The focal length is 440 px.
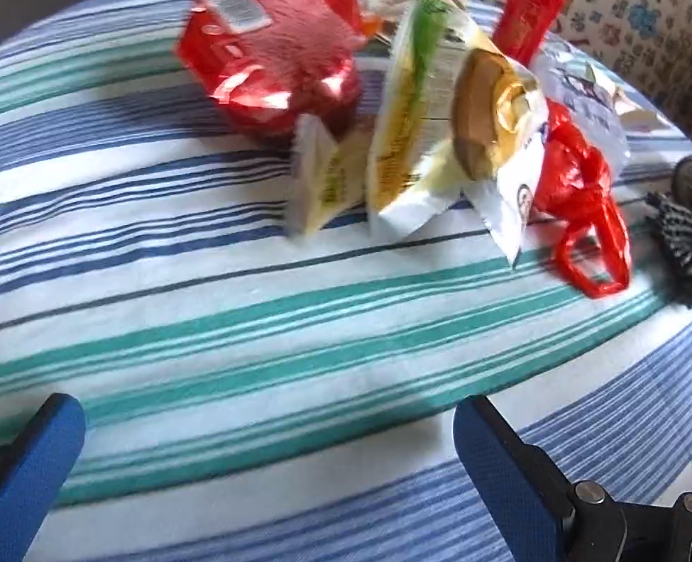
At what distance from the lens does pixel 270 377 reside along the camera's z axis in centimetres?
12.2

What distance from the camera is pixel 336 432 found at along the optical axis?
118 mm

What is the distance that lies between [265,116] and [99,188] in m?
0.070

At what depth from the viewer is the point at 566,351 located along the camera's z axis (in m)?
0.150

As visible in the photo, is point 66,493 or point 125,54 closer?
point 66,493

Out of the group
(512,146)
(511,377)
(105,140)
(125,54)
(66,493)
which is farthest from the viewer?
(125,54)

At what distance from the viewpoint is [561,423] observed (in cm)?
13.3

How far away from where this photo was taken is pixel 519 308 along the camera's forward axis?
0.510 ft

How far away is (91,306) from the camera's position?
121 millimetres

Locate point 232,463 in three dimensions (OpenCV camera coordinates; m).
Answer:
(-0.028, 0.048, 0.106)

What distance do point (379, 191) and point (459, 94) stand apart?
0.037m

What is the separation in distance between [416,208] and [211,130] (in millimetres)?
103

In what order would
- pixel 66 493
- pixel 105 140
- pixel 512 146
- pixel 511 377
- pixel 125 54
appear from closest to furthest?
pixel 66 493 → pixel 512 146 → pixel 511 377 → pixel 105 140 → pixel 125 54

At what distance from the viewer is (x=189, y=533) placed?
3.65 inches

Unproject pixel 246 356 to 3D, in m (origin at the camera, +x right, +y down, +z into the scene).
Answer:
(-0.028, 0.022, 0.124)

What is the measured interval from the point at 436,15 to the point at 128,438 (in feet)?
0.517

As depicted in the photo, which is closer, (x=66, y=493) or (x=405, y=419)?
(x=66, y=493)

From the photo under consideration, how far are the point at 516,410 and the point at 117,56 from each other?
263 millimetres

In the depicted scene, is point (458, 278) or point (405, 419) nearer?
point (405, 419)

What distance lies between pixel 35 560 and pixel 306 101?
0.576ft

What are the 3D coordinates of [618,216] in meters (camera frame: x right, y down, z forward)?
(0.122, -0.027, 0.166)

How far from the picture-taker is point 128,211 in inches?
5.66

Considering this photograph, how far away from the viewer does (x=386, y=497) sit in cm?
11.0
